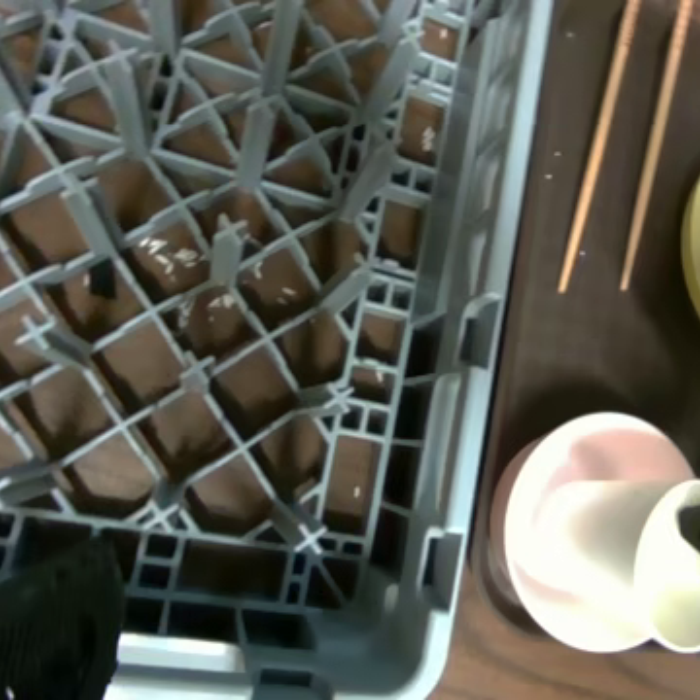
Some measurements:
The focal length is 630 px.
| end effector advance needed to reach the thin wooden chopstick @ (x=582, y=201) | 0.323 m |
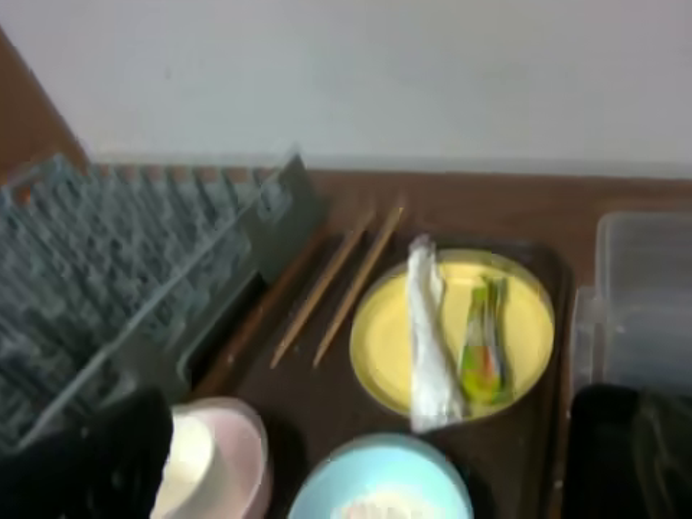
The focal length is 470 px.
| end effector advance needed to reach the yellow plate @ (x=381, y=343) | 0.306 m |
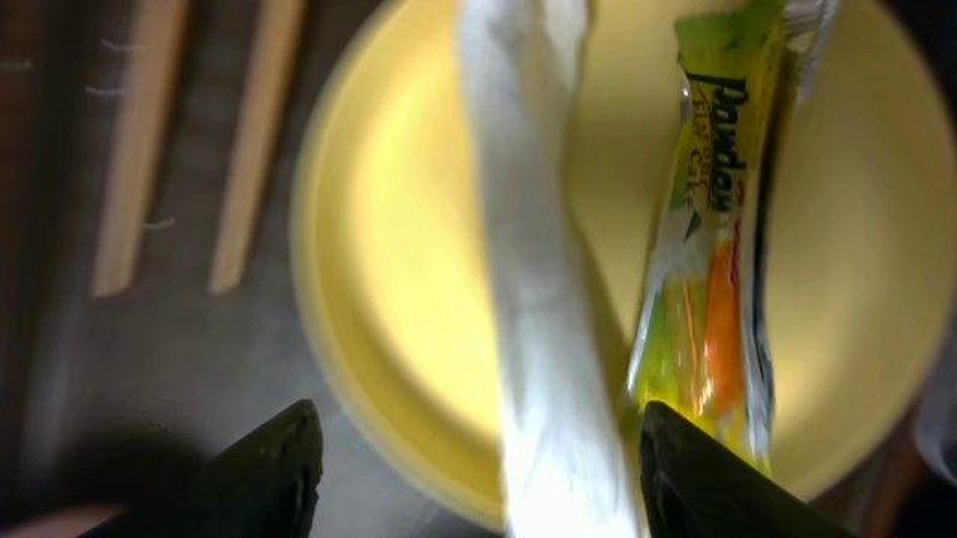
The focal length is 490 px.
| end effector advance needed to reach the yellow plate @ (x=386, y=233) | 0.079 m |
